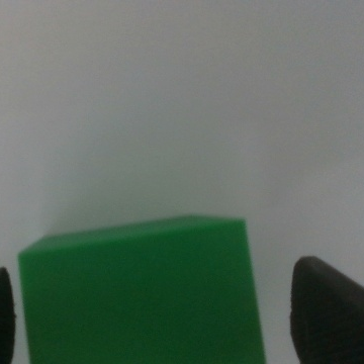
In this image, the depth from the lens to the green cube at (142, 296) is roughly 11.0 centimeters.
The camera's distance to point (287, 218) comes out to 16.8 centimeters.
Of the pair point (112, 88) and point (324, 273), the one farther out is point (112, 88).
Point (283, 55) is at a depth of 17.4 centimeters.
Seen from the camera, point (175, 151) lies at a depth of 16.4 centimeters.
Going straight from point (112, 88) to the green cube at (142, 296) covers 8.2 centimeters.
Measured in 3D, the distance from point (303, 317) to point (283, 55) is 10.1 centimeters.
